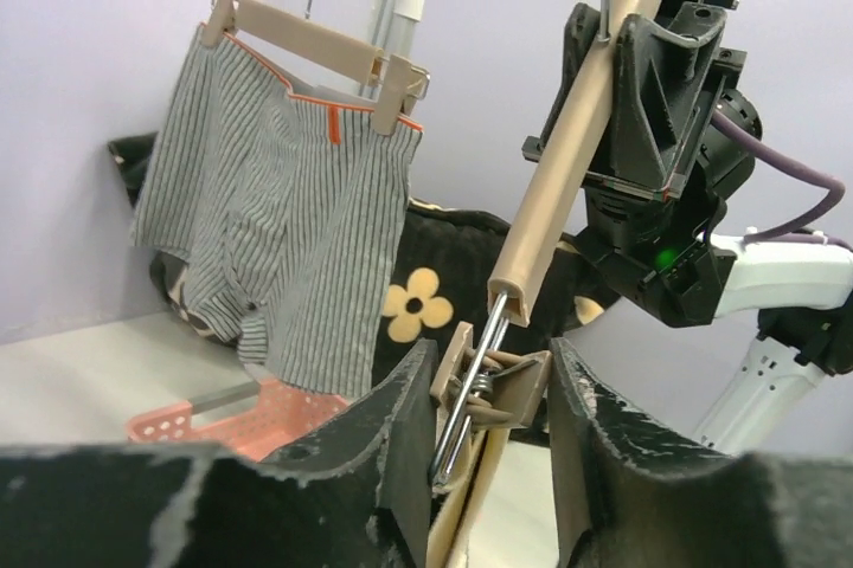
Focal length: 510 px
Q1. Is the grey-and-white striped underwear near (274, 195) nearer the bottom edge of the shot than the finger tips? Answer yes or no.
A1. No.

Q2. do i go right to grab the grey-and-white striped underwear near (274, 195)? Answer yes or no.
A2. no

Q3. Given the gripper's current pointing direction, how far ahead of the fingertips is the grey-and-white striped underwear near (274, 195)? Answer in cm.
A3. Around 26.6 centimeters forward.

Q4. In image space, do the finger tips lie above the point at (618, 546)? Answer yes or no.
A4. Yes.

